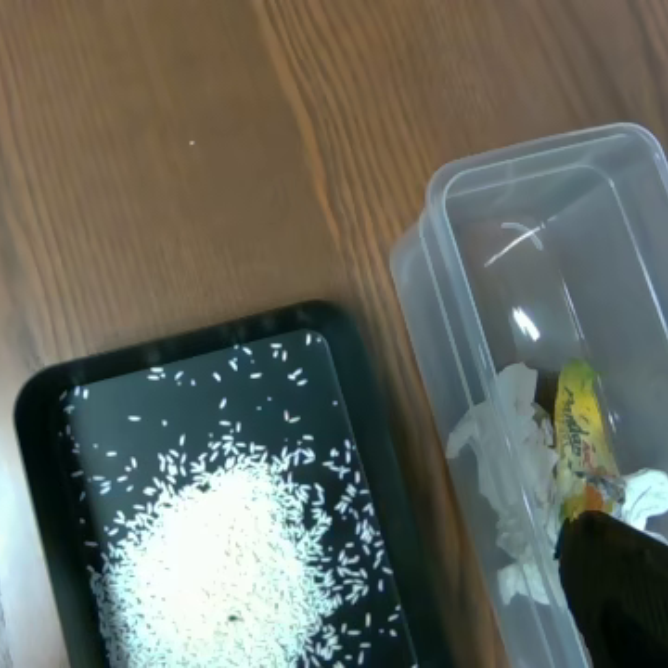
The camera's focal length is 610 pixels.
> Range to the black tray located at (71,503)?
0.336 m
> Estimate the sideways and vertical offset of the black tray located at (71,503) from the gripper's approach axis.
left 0.111 m / down 0.160 m
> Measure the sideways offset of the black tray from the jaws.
left 0.111 m
